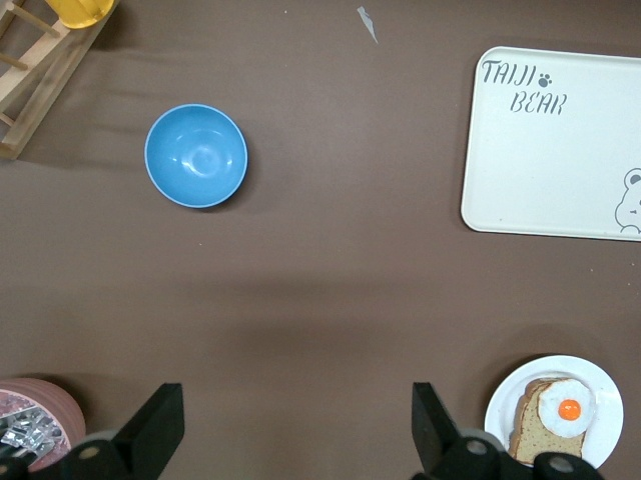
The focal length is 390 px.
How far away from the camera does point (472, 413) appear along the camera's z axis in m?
0.629

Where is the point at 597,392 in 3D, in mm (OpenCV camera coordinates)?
(434, 235, 609)

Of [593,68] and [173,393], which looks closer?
[173,393]

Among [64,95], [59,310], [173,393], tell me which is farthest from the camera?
[59,310]

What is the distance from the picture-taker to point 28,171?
556 mm

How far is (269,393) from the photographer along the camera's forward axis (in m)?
0.612

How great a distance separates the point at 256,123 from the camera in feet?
1.830

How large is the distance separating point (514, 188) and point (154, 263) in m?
0.552

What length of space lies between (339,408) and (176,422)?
1.708 ft

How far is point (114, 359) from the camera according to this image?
0.597 m

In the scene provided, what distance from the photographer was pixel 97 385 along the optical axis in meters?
0.601

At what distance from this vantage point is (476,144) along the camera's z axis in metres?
0.571

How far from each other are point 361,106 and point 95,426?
644 mm

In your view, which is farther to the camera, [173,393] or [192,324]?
[192,324]

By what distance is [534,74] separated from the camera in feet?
1.840

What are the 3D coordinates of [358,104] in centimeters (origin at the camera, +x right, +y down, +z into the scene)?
(5.0, -20.3, 56.0)

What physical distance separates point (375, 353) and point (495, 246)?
249 millimetres

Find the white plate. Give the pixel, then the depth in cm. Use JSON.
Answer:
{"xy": [601, 386], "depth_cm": 60.8}
